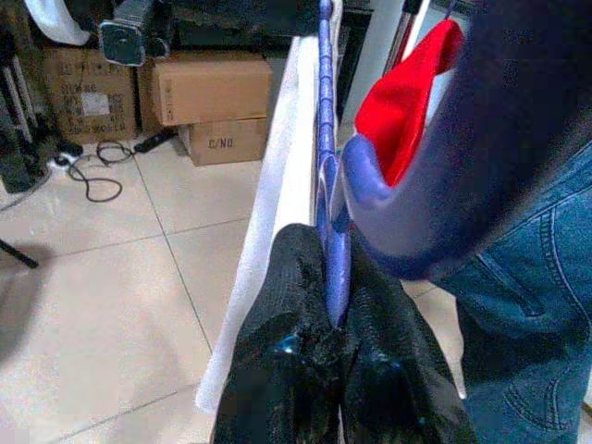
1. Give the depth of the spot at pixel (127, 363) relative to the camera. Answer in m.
0.879 m
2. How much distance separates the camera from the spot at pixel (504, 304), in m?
0.337 m
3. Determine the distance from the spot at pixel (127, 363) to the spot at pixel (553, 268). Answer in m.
0.891 m
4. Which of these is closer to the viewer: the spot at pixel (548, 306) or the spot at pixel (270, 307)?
the spot at pixel (270, 307)
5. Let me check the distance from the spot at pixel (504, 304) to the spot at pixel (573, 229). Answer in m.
0.092 m
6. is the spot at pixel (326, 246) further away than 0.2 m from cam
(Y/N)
N
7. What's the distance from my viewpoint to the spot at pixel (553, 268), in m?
0.288 m
